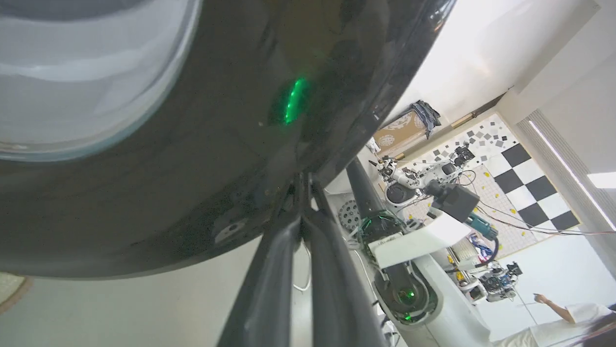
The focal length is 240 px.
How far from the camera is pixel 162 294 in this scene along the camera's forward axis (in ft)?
1.731

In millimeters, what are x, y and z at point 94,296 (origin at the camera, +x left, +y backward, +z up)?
(392, -426, -226)

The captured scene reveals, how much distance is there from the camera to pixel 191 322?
548 mm

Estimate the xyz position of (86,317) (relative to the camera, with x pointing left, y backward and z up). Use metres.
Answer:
(0.386, -0.400, -0.252)

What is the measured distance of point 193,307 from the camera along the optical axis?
56.9cm

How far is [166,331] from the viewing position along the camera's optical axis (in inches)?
19.55

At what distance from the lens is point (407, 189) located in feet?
5.275

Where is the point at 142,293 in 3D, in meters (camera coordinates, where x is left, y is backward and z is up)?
(0.346, -0.495, -0.252)

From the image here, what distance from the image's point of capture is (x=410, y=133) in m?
2.387

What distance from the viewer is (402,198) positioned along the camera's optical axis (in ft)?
5.342

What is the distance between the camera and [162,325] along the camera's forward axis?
0.496 metres

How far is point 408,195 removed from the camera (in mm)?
1614
